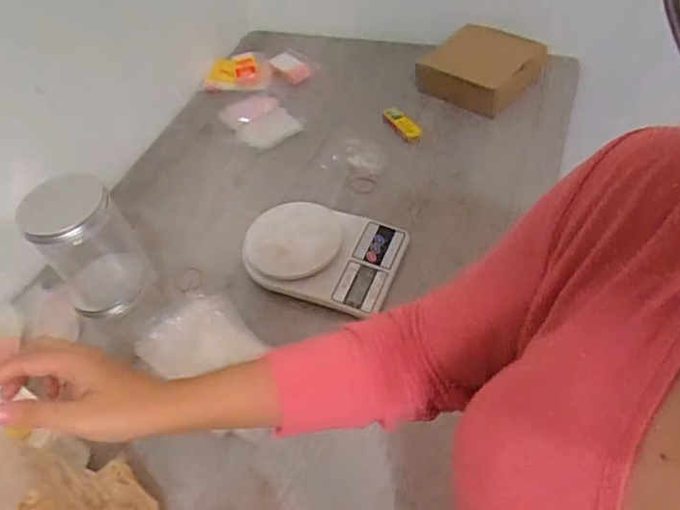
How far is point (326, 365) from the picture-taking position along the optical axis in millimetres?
394

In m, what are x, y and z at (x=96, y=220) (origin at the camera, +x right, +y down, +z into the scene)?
(-0.248, -0.035, 0.544)

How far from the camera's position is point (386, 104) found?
1034 millimetres

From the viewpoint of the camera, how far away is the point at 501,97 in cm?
98.7

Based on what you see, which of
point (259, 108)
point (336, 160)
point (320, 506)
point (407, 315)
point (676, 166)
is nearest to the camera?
point (676, 166)

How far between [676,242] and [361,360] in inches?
8.70

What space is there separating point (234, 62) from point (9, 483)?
89.1cm

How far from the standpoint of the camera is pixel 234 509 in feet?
1.88

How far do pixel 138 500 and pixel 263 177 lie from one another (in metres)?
0.52

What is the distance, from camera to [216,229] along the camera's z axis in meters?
0.82

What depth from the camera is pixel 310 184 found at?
864 mm

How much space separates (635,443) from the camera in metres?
0.23

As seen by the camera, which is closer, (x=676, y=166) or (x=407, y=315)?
(x=676, y=166)

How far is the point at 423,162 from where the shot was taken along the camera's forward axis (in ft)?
3.25

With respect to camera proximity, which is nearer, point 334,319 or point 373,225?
point 334,319

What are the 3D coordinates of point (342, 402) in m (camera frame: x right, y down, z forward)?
(0.002, 0.110, 0.402)

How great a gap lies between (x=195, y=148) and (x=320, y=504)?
2.025ft

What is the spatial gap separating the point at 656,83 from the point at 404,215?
0.82 m

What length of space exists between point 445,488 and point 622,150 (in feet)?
1.32

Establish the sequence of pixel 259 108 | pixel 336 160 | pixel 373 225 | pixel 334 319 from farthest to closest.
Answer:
1. pixel 259 108
2. pixel 336 160
3. pixel 373 225
4. pixel 334 319

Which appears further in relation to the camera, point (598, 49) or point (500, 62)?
point (598, 49)

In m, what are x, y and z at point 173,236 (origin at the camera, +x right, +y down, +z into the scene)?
(-0.248, -0.028, 0.798)

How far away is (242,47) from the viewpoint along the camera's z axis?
112.8cm
